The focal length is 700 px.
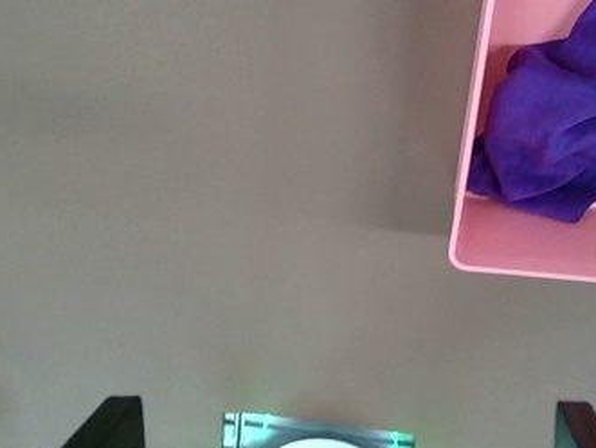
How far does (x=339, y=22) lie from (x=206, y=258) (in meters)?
0.249

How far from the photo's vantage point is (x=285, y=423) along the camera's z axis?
2.423 feet

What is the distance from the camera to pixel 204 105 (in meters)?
0.575

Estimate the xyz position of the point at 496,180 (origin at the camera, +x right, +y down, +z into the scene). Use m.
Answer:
(0.161, -0.035, 0.551)

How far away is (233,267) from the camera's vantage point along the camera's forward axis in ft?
2.132

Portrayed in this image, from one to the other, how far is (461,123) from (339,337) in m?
0.243

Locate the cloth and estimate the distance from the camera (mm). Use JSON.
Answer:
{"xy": [575, 114], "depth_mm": 468}

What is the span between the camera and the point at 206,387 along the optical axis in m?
0.727

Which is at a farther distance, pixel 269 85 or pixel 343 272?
pixel 343 272

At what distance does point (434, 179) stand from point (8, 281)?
0.406m

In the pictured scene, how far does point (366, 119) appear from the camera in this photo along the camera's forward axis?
0.560 meters

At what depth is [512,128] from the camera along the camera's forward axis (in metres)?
0.502

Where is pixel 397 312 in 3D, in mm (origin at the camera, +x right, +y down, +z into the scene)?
(93, 81, 650)

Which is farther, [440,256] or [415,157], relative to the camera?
[440,256]

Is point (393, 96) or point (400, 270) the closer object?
point (393, 96)

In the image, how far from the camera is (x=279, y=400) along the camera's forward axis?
2.371ft

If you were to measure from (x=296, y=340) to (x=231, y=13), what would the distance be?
1.031 feet

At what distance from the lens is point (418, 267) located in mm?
623

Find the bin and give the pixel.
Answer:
[492,51]
